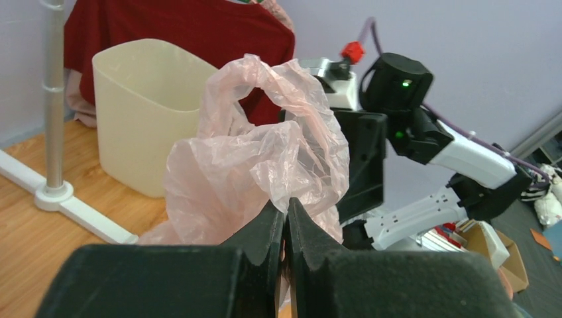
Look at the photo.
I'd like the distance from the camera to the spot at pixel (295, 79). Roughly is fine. roughly 165 millimetres
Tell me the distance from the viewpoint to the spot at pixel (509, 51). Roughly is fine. roughly 635 millimetres
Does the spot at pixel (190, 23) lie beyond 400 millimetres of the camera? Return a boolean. true
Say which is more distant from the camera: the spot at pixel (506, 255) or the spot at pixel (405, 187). the spot at pixel (506, 255)
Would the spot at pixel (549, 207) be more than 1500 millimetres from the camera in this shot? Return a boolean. true
